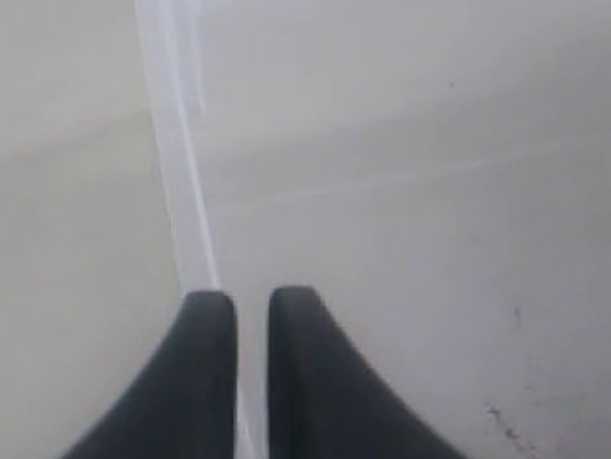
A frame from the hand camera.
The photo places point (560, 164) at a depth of 33.0cm.
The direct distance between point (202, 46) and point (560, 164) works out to 14.2cm.
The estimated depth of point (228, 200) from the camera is 32.5cm.
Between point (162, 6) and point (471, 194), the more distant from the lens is point (162, 6).
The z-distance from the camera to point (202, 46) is 36.2cm.
